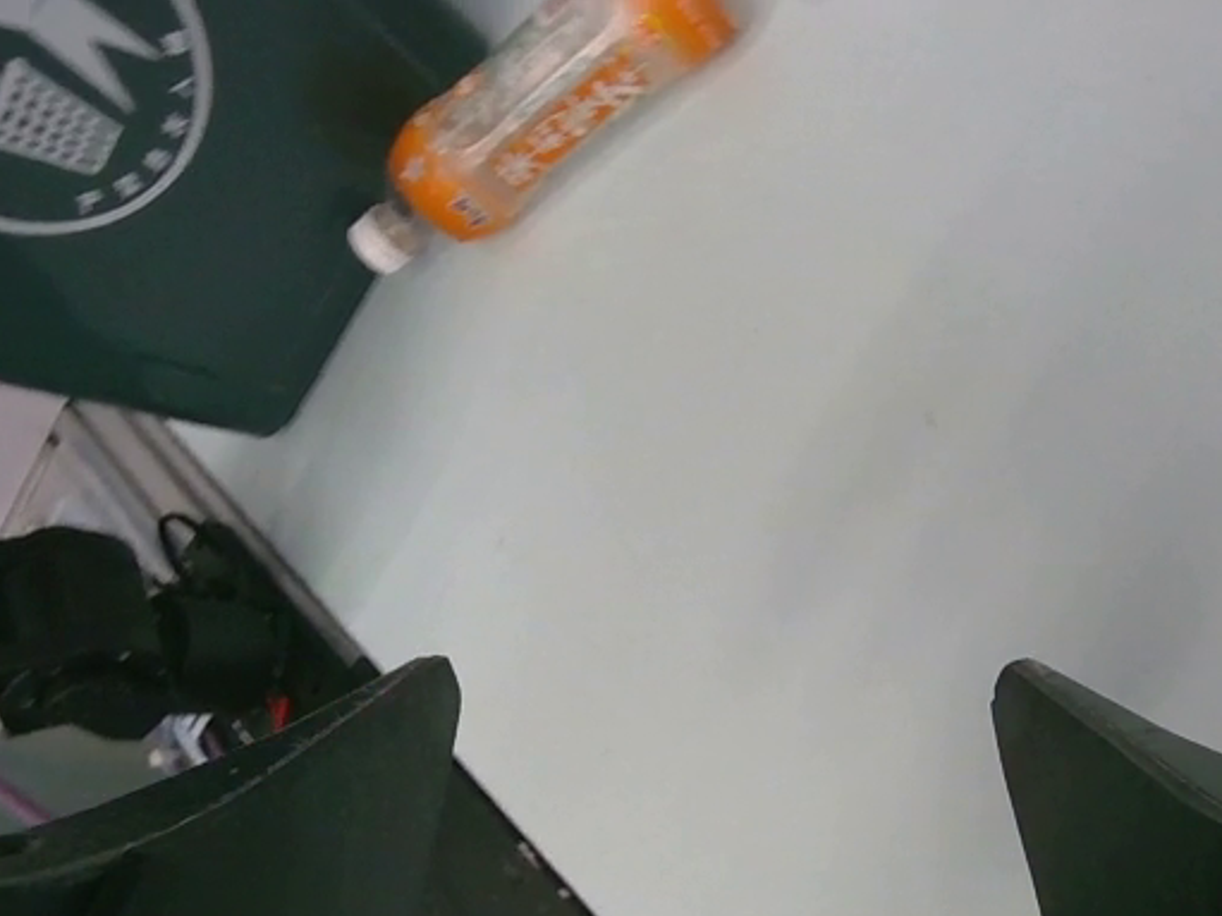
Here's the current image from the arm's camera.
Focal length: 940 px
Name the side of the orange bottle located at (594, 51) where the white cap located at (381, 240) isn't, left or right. Right
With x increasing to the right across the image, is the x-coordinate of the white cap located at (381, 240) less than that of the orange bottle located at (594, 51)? Yes
